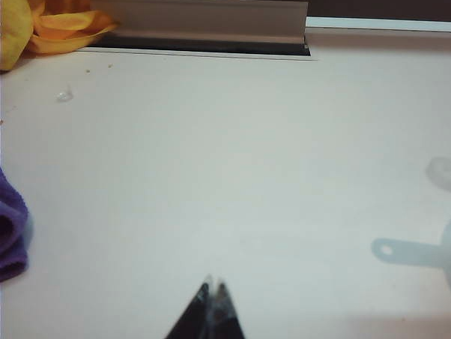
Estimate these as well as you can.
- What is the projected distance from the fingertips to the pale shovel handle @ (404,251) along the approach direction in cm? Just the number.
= 12.1
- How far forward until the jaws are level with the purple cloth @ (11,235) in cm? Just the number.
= 10.7
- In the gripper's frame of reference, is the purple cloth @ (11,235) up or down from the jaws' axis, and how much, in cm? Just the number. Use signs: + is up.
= -7.4
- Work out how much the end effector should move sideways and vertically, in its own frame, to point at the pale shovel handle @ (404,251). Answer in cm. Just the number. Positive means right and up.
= (12.3, -9.8)
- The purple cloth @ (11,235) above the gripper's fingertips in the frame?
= yes
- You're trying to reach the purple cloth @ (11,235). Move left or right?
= left
